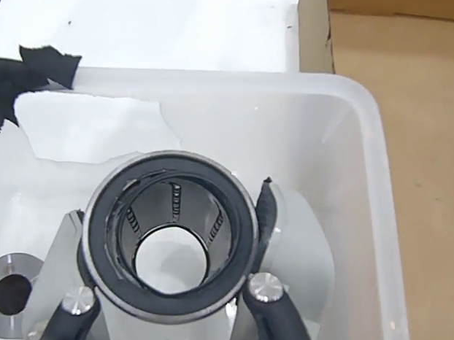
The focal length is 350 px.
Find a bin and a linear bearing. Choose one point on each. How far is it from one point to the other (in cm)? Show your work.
Bin: pixel (204, 81), depth ≈ 13.3 cm
Linear bearing: pixel (101, 253), depth ≈ 10.1 cm
Gap in the image plane ≈ 7.0 cm
Depth gap = 13.3 − 10.1 = 3.2 cm
Total distance = √(gap in the image plane² + depth gap²) = √(7.0² + 3.2²) = 7.7 cm
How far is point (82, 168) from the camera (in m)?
0.198
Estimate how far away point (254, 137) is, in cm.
15.9
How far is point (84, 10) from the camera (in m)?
0.288
